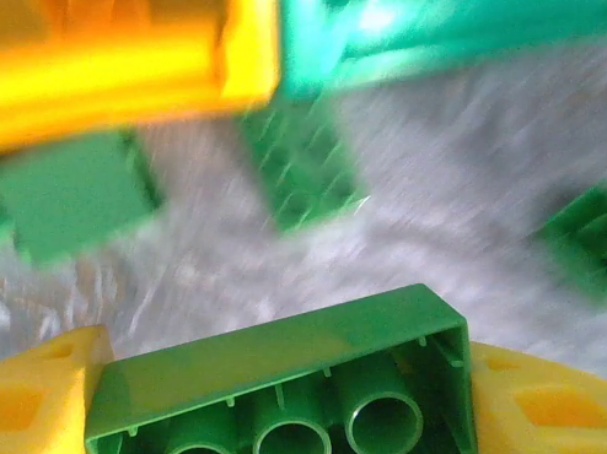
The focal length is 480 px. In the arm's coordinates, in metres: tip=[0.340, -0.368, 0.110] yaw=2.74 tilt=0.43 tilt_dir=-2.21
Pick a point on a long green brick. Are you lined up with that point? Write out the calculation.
Long green brick: pixel (283, 376)
Going straight down, the gripper lands at: (283, 367)
Gap right in the image ≈ -0.003 m
Gap up in the image ≈ 0.010 m
Image right, in the arm's axes = (cos(yaw), sin(yaw)) = (cos(2.74), sin(2.74)) = (-0.920, 0.391)
Image up, in the arm's axes = (-sin(yaw), cos(yaw)) = (-0.391, -0.920)
Move = gap right * image right + gap up * image up = -0.003 * (-0.920, 0.391) + 0.010 * (-0.391, -0.920) = (-0.001, -0.010) m
New position = tip + move = (0.340, -0.368) + (-0.001, -0.010) = (0.339, -0.378) m
Length of the move = sqrt((-0.001)^2 + (-0.010)^2) = 0.010 m
Lined up (within 0.02 m)? 0.010 < 0.02, so yes
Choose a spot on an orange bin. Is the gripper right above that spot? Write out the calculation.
Orange bin: pixel (124, 75)
Going straight down, the gripper lands at: (283, 367)
Gap right in the image ≈ -0.038 m
Gap up in the image ≈ 0.064 m
Image right, in the arm's axes = (cos(yaw), sin(yaw)) = (cos(2.74), sin(2.74)) = (-0.920, 0.391)
Image up, in the arm's axes = (-sin(yaw), cos(yaw)) = (-0.391, -0.920)
Move = gap right * image right + gap up * image up = -0.038 * (-0.920, 0.391) + 0.064 * (-0.391, -0.920) = (0.010, -0.074) m
New position = tip + move = (0.340, -0.368) + (0.010, -0.074) = (0.350, -0.442) m
Length of the move = sqrt(0.010^2 + (-0.074)^2) = 0.075 m
Lined up (within 0.02 m)? 0.075 >= 0.02, so no
